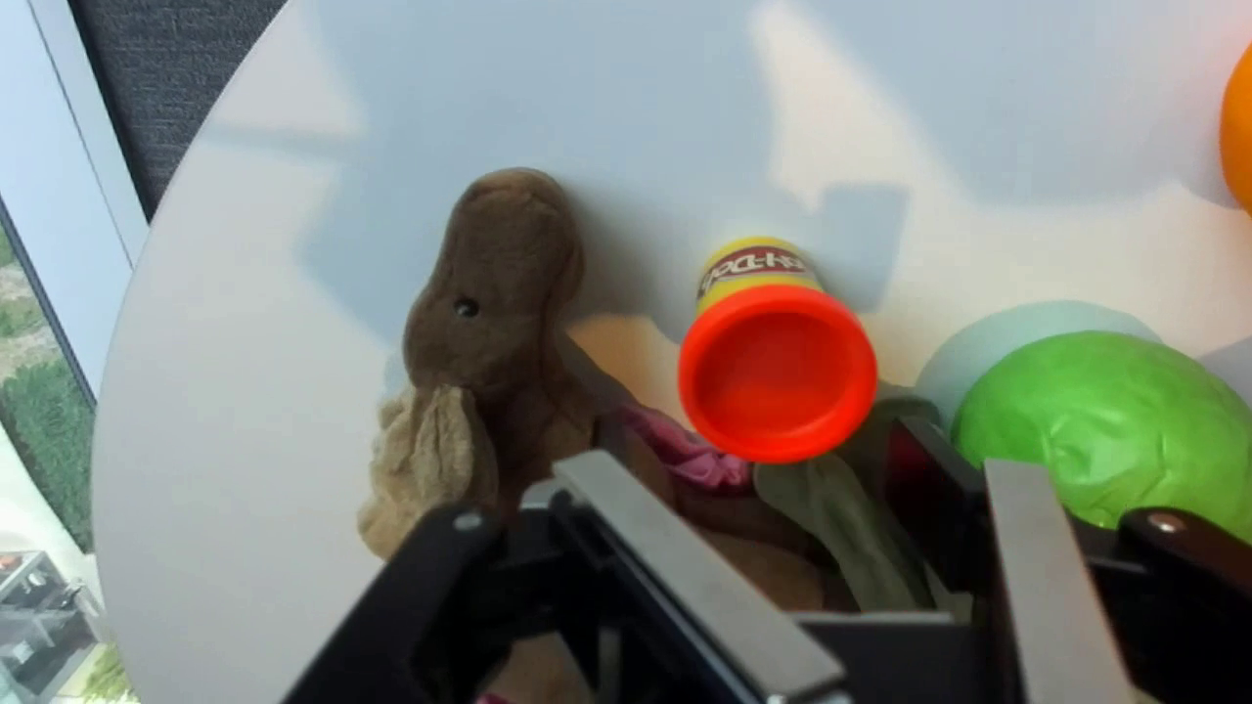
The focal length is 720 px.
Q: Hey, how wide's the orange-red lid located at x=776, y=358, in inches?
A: 2
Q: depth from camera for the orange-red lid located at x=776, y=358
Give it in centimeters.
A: 20
